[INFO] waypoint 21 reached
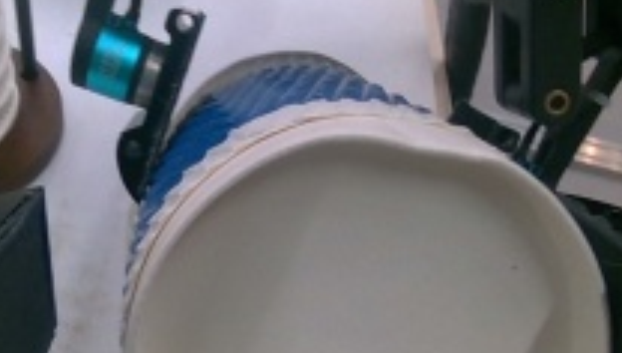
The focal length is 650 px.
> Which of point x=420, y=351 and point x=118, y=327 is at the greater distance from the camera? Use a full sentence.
In terms of distance to the camera, between point x=420, y=351 and point x=118, y=327 the larger belongs to point x=118, y=327.
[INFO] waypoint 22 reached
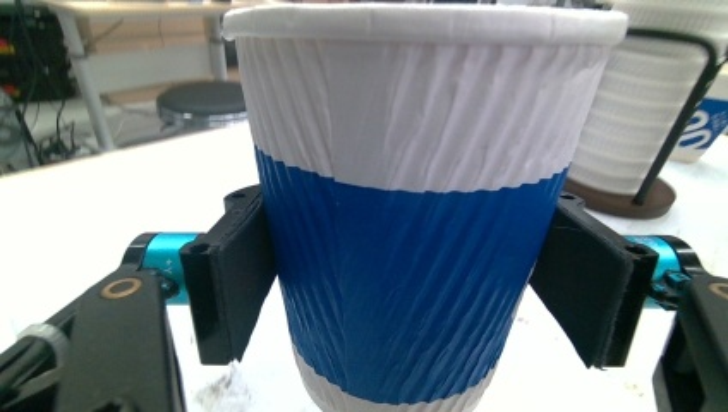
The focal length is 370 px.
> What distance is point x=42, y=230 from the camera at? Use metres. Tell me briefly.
In camera coordinates, point x=42, y=230 has a depth of 0.226 m.
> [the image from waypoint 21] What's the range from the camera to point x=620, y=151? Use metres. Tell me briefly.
From the lens, point x=620, y=151 is about 1.235 m away.
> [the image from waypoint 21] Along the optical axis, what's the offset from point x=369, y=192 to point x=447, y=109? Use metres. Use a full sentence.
The front-to-back separation from point x=369, y=192 back to point x=447, y=109 is 0.285 m.
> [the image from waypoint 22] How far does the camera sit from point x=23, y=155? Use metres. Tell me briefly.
Point x=23, y=155 lies at roughly 1.236 m from the camera.
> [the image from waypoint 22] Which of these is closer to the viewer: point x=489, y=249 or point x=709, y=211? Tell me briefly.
Depth-wise, of point x=489, y=249 and point x=709, y=211, the nearer is point x=489, y=249.
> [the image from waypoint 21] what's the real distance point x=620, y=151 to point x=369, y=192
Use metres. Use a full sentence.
The vector from point x=620, y=151 to point x=369, y=192 has a length of 1.282 m.
